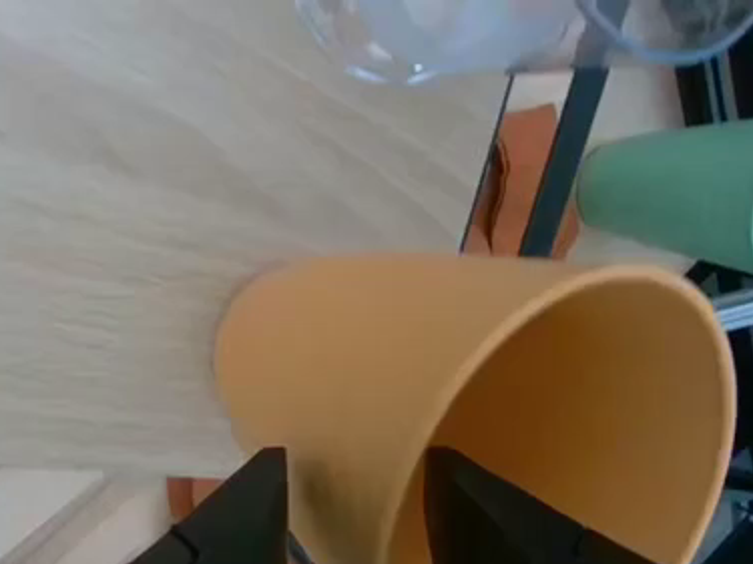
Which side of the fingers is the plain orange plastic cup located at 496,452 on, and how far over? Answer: Right by 3.6 centimeters.
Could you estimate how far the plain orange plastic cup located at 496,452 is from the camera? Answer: 15.4 centimeters.
